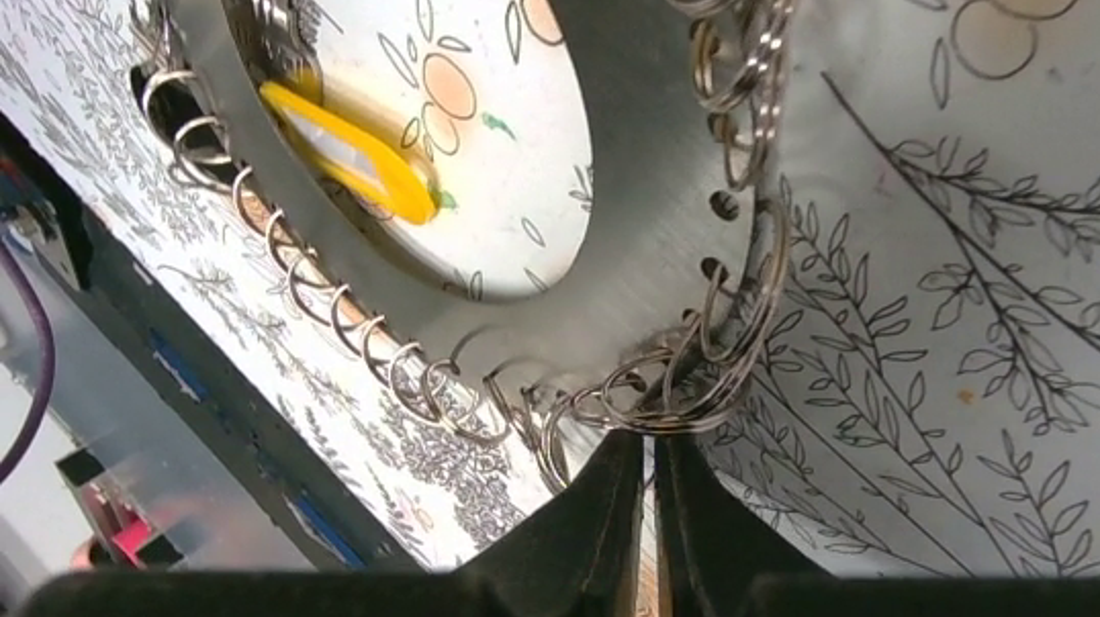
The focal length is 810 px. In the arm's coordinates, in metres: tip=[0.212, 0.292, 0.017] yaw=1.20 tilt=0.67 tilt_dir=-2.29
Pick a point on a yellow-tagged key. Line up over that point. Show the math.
Yellow-tagged key: pixel (342, 150)
Spot straight below the gripper: (660, 422)
Gap right in the picture ≈ -0.076 m
Gap up in the picture ≈ 0.036 m
Picture right, in the arm's axes = (cos(yaw), sin(yaw)) = (cos(1.20), sin(1.20)) = (0.362, 0.932)
Picture up, in the arm's axes = (-sin(yaw), cos(yaw)) = (-0.932, 0.362)
Move = gap right · picture right + gap up · picture up = -0.076 · (0.362, 0.932) + 0.036 · (-0.932, 0.362) = (-0.061, -0.058) m
Goal = tip + move = (0.212, 0.292) + (-0.061, -0.058) = (0.151, 0.234) m
Length of the move = √((-0.061)² + (-0.058)²) = 0.084 m
Already lined up (within 0.02 m)? 0.084 ≥ 0.02, so no
